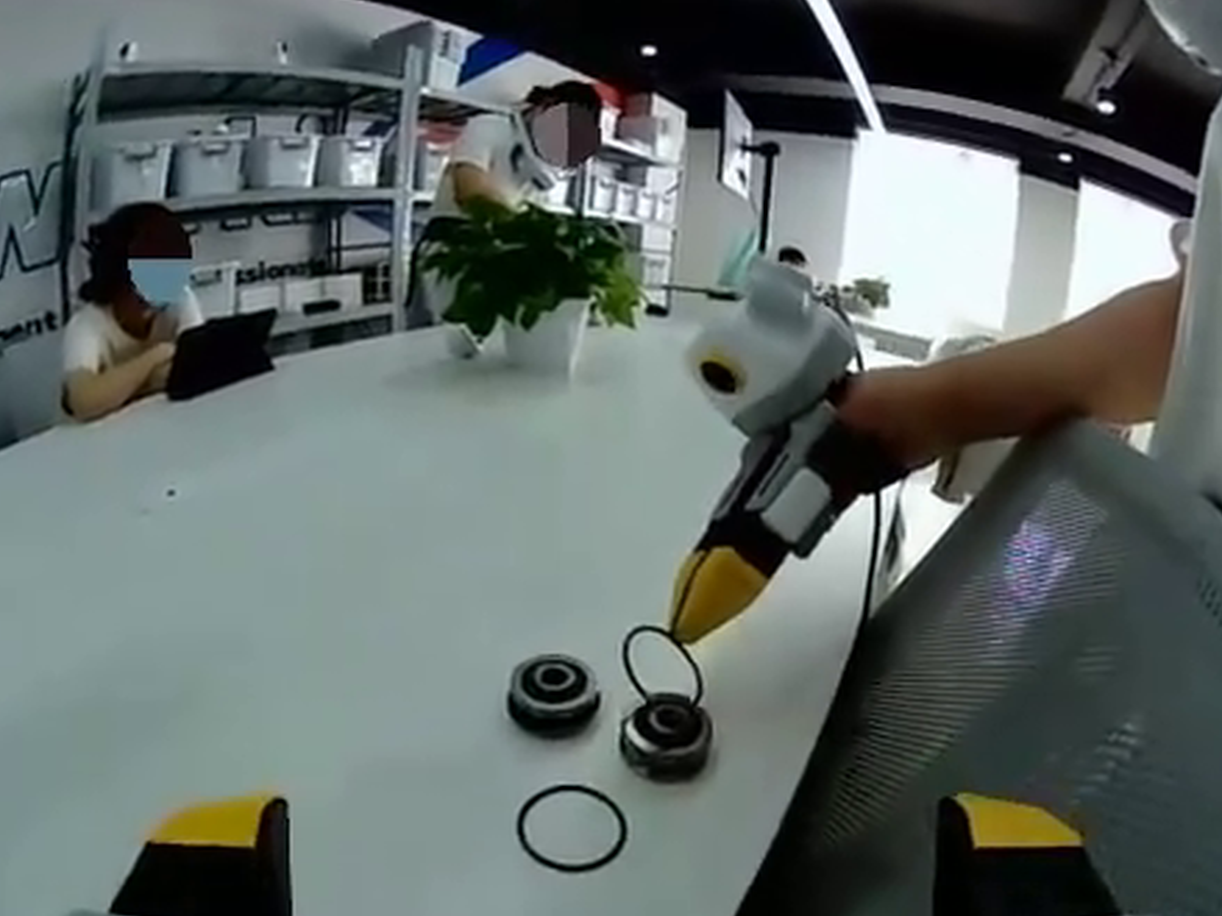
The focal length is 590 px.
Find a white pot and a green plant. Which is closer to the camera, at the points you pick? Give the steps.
White pot: at (544, 349), depth ≈ 93.5 cm
Green plant: at (524, 263), depth ≈ 83.8 cm
Compare the depths: 83.8 < 93.5
Closer to the camera: green plant
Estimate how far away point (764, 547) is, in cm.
26.7
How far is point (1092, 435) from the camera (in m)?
0.24
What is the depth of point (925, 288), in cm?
474.1
